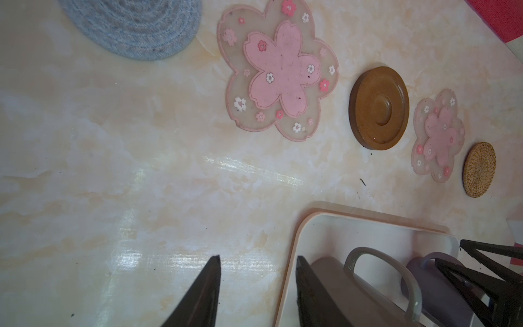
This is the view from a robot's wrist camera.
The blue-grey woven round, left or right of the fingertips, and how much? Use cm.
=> 9.8 left
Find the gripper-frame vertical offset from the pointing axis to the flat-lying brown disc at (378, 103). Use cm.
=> 3.7 up
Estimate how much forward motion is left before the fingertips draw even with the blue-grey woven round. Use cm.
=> 12.7
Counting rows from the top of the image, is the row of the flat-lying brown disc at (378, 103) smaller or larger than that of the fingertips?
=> smaller
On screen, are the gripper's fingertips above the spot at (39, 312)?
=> yes
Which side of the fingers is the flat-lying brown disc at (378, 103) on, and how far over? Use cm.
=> 17.3 right
